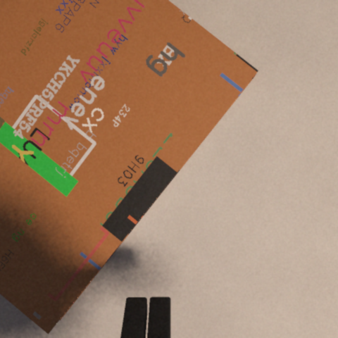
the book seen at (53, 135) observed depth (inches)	6
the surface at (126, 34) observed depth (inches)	6
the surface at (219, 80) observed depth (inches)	6
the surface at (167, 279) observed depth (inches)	7
